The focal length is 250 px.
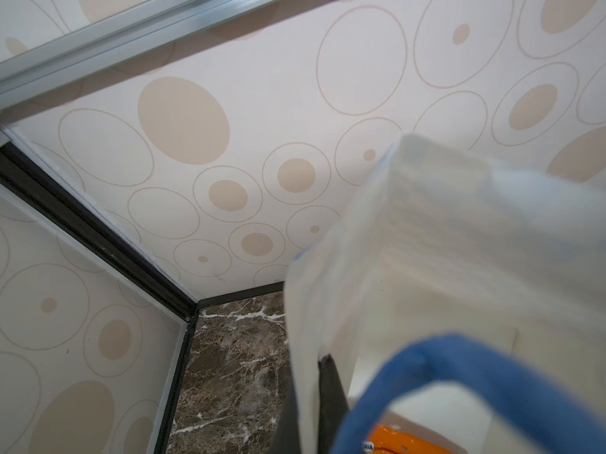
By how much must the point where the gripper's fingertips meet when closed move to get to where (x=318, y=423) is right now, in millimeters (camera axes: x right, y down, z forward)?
(1, 1, -22)

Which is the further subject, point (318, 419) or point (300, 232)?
point (300, 232)

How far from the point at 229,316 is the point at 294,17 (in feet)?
1.516

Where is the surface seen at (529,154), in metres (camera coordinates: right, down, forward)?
(0.350, -0.105, 0.374)

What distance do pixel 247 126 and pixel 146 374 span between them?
445 mm

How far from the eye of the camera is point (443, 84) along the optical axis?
30.4cm

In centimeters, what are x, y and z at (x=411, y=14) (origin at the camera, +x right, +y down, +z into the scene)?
(11.2, -20.4, 25.6)

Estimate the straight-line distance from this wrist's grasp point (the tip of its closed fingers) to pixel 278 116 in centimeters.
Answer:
29.3

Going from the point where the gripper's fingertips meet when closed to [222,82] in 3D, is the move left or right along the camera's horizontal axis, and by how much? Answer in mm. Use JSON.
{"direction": "left", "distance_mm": 94}

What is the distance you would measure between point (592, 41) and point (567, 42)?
31mm

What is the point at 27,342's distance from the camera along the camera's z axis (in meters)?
0.321

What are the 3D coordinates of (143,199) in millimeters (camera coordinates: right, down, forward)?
(-240, -39, 396)

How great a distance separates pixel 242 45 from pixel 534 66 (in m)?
0.343

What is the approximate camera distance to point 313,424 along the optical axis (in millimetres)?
70

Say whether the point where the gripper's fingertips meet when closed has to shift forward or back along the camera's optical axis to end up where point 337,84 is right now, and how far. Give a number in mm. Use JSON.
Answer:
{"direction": "forward", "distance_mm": 205}

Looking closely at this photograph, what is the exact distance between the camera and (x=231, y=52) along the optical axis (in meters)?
0.273

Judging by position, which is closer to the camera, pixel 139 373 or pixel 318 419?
pixel 318 419

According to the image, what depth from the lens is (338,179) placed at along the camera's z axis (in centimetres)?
39.1

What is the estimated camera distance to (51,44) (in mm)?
244

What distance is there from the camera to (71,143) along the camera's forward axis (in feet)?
1.087

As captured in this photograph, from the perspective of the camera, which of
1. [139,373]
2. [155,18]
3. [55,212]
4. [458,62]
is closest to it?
[155,18]

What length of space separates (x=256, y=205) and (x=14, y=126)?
29.4 centimetres

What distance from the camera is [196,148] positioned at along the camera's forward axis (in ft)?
1.132

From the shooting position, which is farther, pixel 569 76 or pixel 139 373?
pixel 139 373

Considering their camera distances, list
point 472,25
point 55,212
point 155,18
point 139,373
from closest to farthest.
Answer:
point 155,18, point 472,25, point 55,212, point 139,373

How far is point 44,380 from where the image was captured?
329 millimetres

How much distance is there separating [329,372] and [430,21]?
1.080 ft
